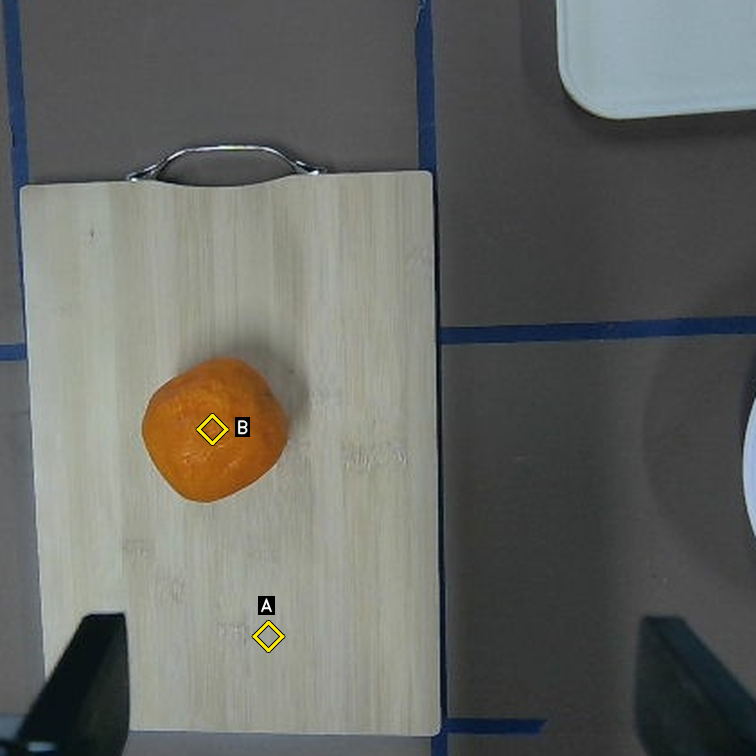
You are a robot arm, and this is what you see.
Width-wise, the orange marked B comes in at 7.3 centimetres.
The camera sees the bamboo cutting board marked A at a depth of 50.3 centimetres.
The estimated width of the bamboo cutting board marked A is 24.2 centimetres.
